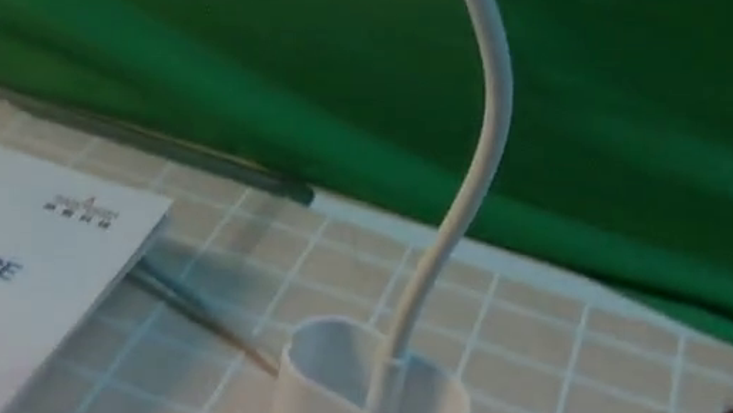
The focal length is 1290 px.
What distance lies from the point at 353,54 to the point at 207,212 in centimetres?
11.7

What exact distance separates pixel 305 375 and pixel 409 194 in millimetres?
257

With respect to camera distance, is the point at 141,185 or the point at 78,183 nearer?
the point at 78,183

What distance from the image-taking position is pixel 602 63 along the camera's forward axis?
66.9 cm

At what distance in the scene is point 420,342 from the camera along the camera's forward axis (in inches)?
25.02

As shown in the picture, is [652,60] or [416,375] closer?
[416,375]

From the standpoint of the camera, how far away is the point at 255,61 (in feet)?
2.36

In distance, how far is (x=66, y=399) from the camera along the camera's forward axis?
0.55 meters

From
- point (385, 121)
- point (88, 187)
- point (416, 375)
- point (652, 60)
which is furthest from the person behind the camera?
point (385, 121)

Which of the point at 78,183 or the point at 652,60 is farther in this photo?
the point at 652,60

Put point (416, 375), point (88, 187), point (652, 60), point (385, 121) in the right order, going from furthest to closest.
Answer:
point (385, 121) > point (652, 60) > point (88, 187) > point (416, 375)

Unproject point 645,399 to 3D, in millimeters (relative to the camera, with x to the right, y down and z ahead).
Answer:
(131, 91, 636)

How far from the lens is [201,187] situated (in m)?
0.71

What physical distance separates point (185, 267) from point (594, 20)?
239mm

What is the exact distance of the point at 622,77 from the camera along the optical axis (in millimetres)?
670

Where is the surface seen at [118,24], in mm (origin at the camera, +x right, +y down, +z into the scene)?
(-142, -104, 727)

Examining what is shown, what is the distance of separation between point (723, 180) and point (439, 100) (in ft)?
0.48

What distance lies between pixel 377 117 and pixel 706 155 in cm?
17.0

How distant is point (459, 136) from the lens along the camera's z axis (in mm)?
706

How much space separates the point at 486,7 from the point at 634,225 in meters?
0.32

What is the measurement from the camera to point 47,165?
0.62 m

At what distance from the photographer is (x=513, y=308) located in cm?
67.5

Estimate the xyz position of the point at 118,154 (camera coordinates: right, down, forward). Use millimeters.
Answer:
(-140, -29, 721)
